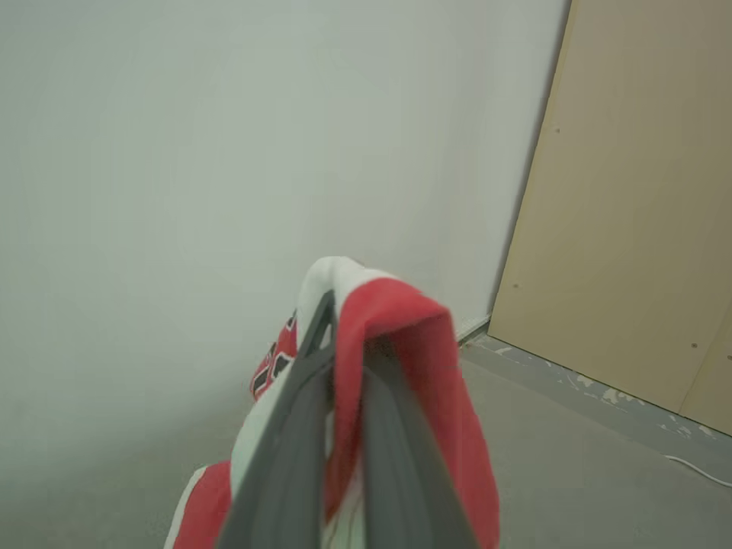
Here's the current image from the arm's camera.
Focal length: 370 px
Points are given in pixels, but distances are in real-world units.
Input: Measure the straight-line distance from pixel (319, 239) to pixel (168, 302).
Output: About 257 mm
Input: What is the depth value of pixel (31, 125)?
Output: About 324 mm
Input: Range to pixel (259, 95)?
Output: About 481 mm
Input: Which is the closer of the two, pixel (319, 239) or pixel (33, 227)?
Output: Pixel (33, 227)
